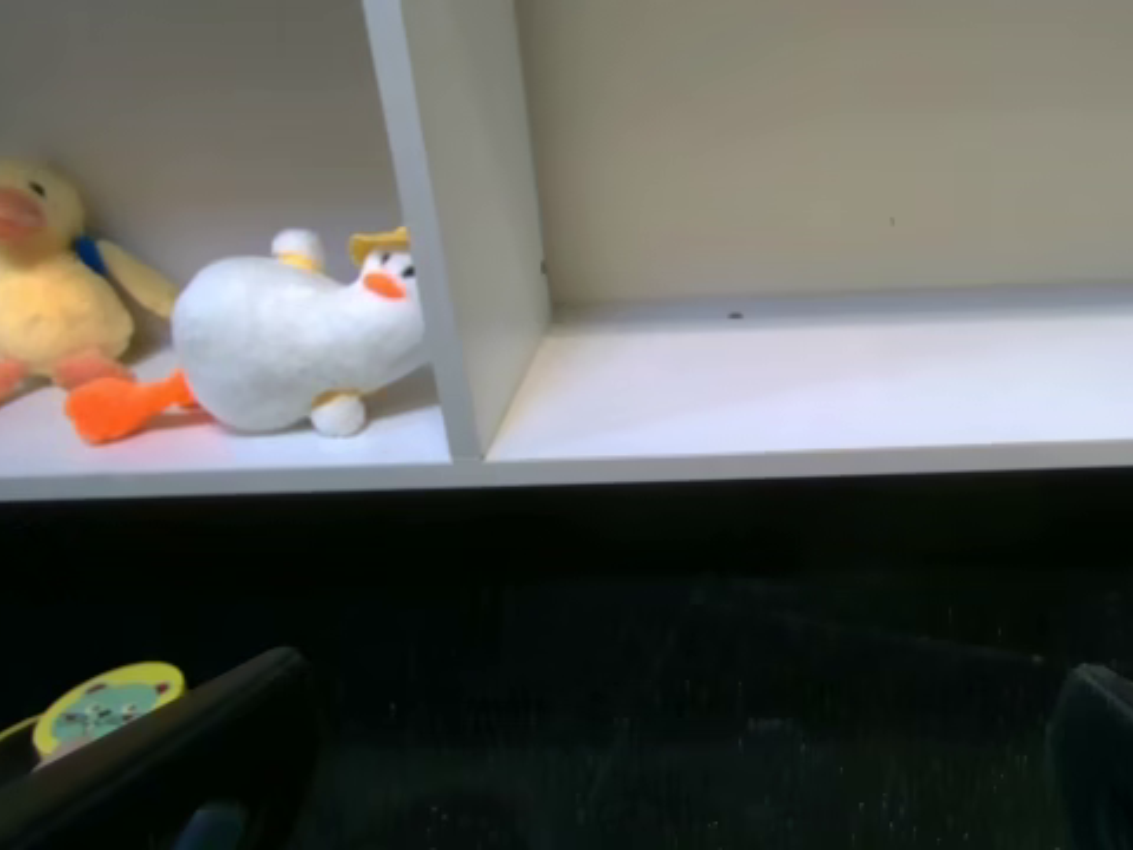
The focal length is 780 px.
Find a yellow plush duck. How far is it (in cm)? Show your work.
Location: (53, 315)
Opposite edges: (55, 173), (55, 381)
Size in the image = 381 - 173 = 208 px
Actual size ~ 10.6 cm
Distance = focal length * actual size / size in the image = 780 * 10.6 / 208 = 39.8 cm
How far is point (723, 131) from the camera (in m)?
0.43
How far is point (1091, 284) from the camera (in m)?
0.47
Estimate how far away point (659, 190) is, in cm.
44.1
